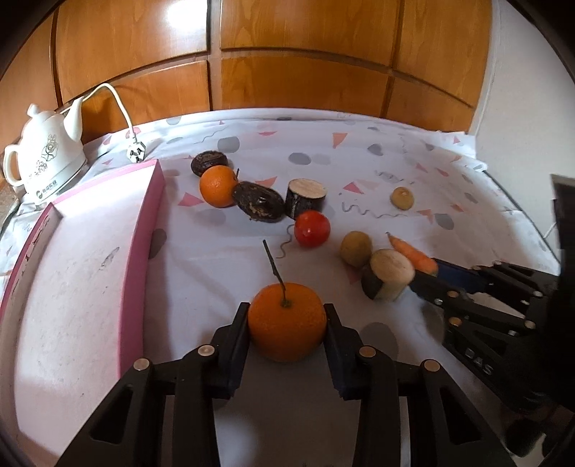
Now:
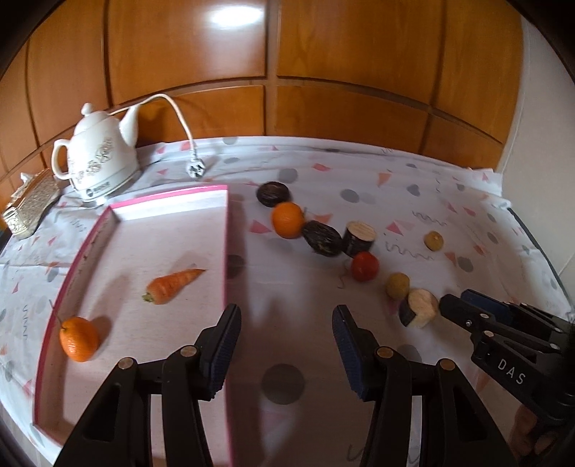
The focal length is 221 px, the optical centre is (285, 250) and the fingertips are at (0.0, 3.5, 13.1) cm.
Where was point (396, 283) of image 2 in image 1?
[353, 244]
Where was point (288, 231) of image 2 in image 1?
[217, 196]
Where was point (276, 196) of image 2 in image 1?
[210, 164]
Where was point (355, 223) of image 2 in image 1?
[300, 180]
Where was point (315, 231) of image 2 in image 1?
[245, 192]
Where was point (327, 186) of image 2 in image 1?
[274, 151]
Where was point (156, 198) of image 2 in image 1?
[90, 186]
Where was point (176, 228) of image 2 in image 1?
[106, 214]
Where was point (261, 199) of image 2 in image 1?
[195, 171]
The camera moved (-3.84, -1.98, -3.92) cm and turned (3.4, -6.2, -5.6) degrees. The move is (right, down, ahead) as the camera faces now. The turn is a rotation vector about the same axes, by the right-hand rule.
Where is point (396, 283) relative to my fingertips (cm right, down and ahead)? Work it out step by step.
Match in image 1: (353, 244)
Lens distortion: too large to triangulate
Depth by eye ≈ 18.9 cm
Right of the camera ≈ 10.5 cm
Down from the camera ≈ 3.1 cm
From the fingertips = (right, down, depth) − fingertips = (10.5, 3.1, 18.9) − (0.0, 3.5, 13.1) = (10.5, -0.4, 5.8) cm
Between the fingers? no
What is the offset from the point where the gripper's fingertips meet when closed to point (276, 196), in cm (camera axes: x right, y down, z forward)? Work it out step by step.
Match in image 1: (210, 164)
Lens distortion: too large to triangulate
Depth by eye ≈ 27.8 cm
Right of the camera = (x − centre x) × depth / focal length = (276 − 285) × 27.8 / 221 = -1.1 cm
Down from the camera = (y − centre y) × depth / focal length = (196 − 250) × 27.8 / 221 = -6.8 cm
From the fingertips = (right, down, depth) − fingertips = (-1.1, -6.8, 27.8) − (0.0, 3.5, 13.1) = (-1.1, -10.3, 14.7) cm
Between the fingers? no
